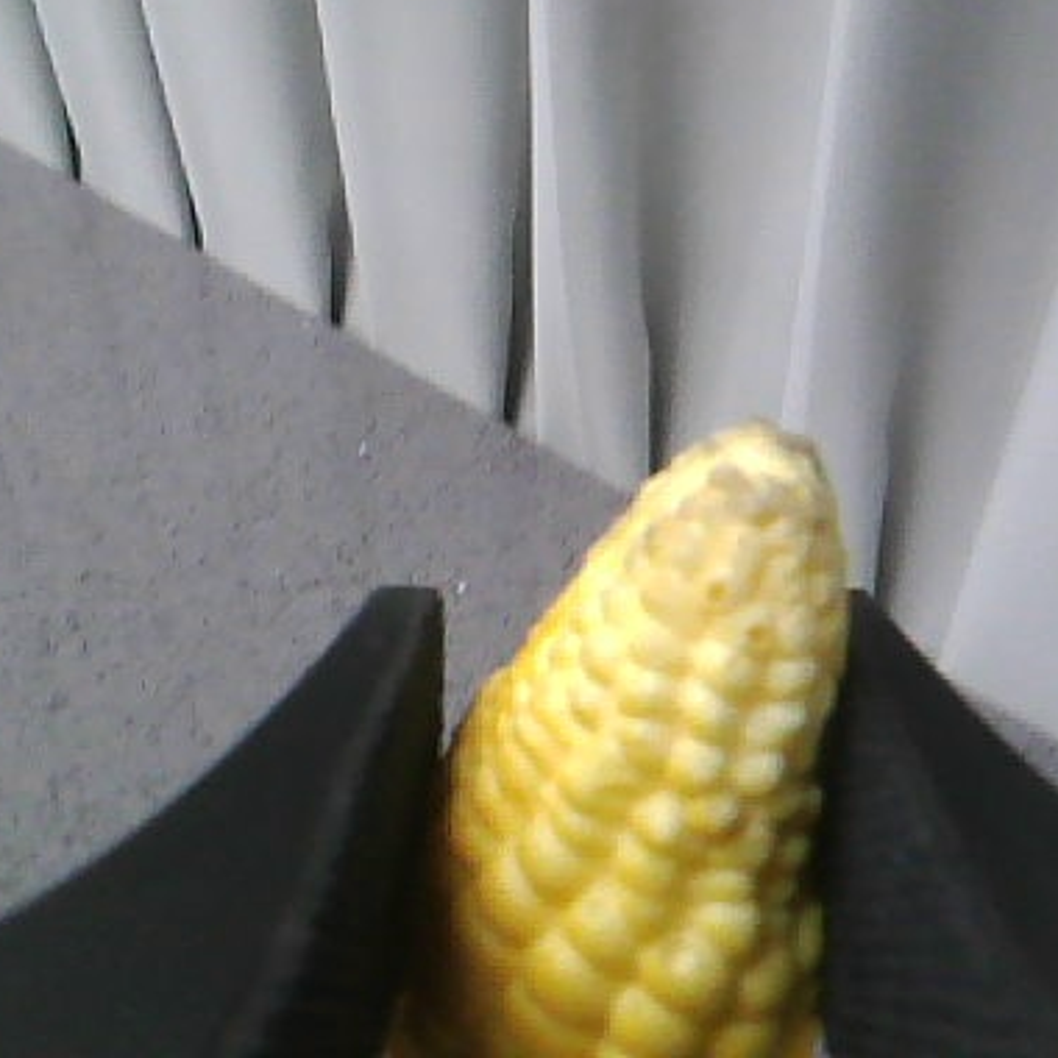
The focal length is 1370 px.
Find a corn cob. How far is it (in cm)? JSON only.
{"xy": [622, 906], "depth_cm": 9.4}
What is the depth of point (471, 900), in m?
0.10
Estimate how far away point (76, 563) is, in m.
0.59
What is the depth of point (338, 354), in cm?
71.1
